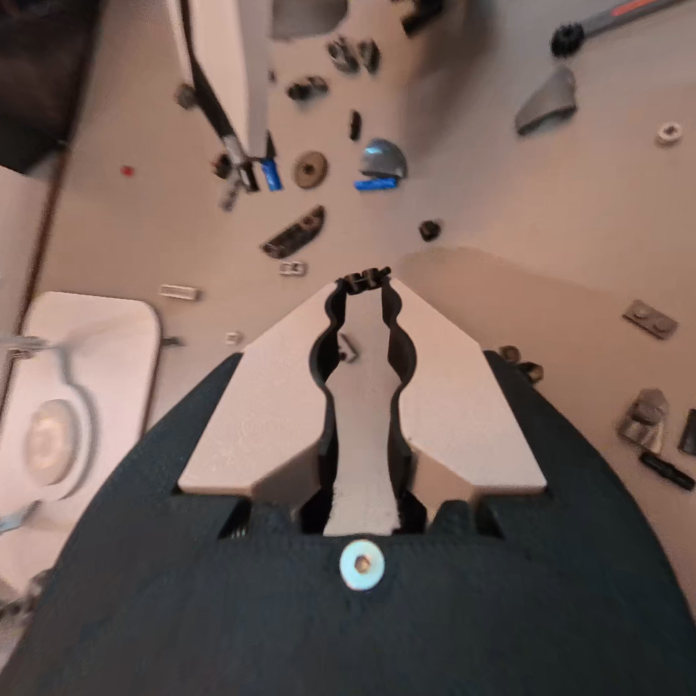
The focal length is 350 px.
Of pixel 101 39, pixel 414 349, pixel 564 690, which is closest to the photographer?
pixel 564 690

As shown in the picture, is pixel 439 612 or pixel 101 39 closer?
pixel 439 612

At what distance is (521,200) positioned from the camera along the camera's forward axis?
16.0cm

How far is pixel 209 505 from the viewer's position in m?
0.064

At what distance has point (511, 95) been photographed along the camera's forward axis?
0.164m

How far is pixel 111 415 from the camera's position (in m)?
0.268

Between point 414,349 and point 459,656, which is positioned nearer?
point 459,656

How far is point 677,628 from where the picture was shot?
0.156 ft

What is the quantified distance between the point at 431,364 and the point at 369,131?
170 mm

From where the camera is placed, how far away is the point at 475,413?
7.7 cm

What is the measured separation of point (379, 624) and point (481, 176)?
0.183 meters

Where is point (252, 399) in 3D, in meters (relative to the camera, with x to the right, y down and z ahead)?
(-0.021, 0.011, 0.083)

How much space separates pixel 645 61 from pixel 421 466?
0.663ft

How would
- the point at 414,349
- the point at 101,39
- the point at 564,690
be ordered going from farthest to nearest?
the point at 101,39 → the point at 414,349 → the point at 564,690

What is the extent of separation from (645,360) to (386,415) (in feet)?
0.370

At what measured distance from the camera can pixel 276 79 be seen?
232 mm

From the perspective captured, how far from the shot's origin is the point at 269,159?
111mm

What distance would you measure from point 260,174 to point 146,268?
0.117 meters

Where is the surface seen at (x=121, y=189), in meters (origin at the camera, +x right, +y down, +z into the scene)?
(-0.187, -0.133, 0.295)

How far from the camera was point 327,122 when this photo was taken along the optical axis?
211mm

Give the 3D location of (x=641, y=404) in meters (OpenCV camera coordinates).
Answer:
(0.113, 0.021, 0.132)

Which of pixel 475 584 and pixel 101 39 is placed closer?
pixel 475 584

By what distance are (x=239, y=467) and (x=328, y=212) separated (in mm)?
172
